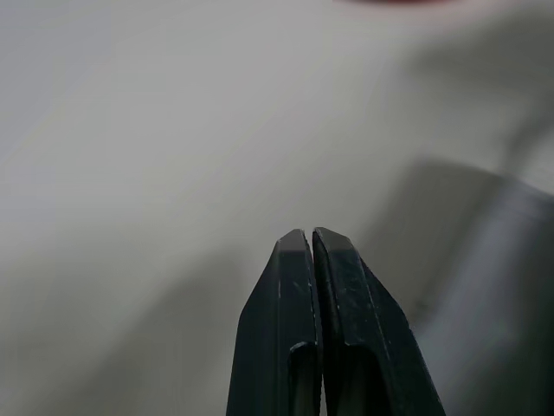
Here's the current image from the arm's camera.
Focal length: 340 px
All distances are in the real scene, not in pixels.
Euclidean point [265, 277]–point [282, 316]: 1.3 centimeters
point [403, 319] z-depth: 6.5 centimeters
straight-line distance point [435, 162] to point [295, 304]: 14.1 centimeters
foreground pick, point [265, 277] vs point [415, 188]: point [265, 277]
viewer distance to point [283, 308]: 6.3 centimeters
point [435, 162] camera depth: 17.3 centimeters
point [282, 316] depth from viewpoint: 6.2 centimeters
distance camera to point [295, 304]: 6.4 centimeters
